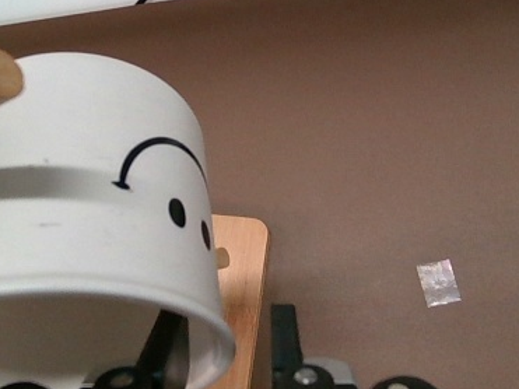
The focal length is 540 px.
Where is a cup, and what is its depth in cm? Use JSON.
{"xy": [59, 224], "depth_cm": 12.5}
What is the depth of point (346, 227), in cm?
41.0
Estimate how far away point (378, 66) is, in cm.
45.9
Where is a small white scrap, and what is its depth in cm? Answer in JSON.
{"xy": [435, 276], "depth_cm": 38.6}
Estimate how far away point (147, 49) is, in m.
0.51
